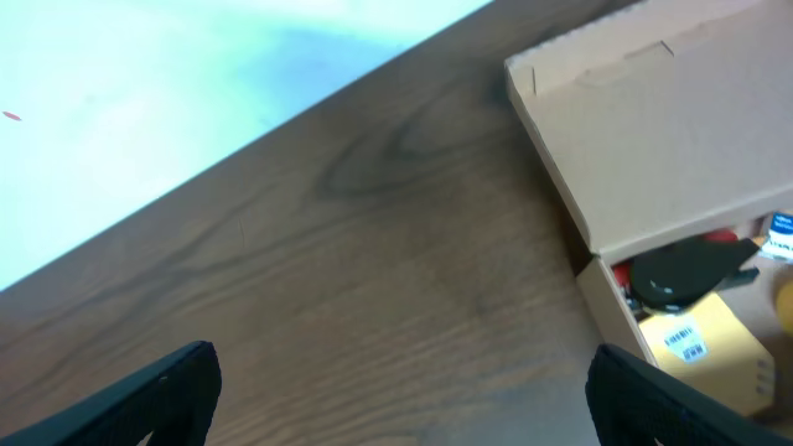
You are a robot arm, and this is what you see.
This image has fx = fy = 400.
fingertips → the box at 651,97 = 0.27 metres.
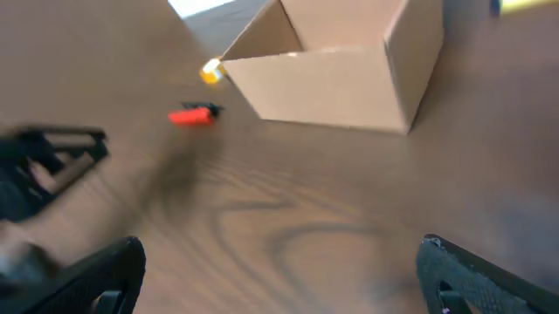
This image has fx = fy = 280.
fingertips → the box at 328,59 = 0.18 metres.
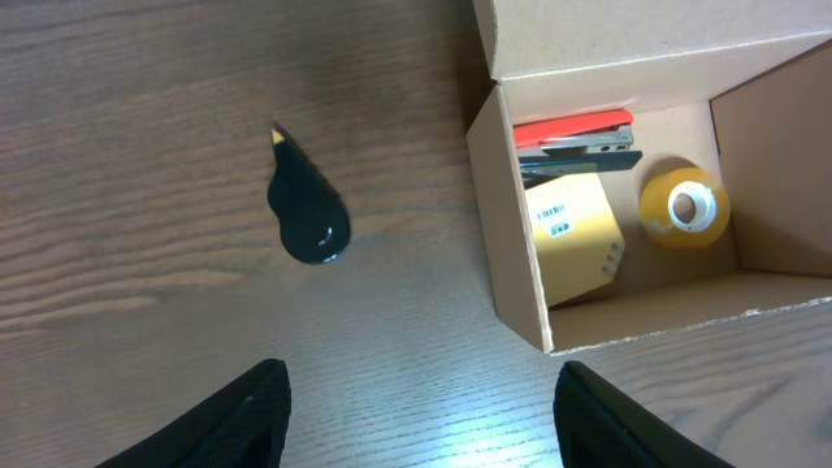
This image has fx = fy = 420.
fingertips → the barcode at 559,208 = 0.22 metres.
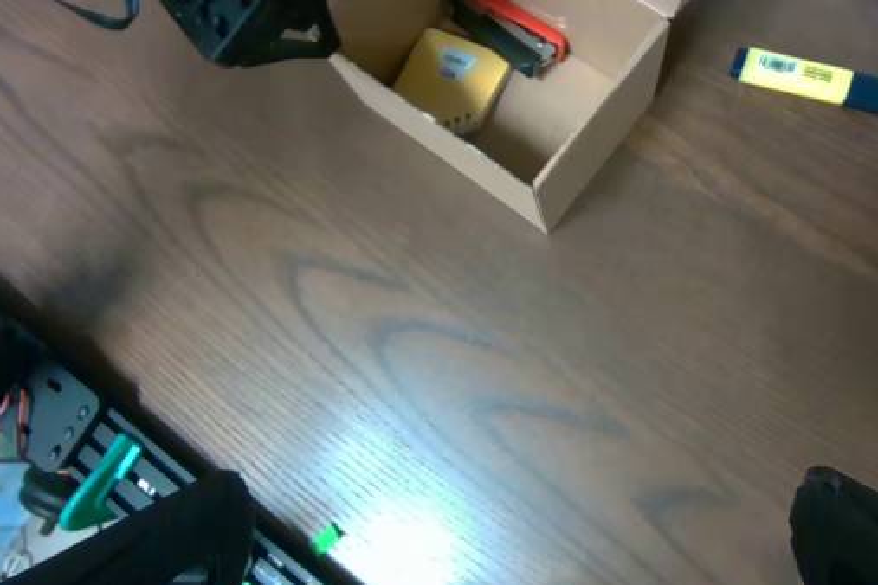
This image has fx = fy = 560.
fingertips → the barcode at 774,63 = 0.43 metres.
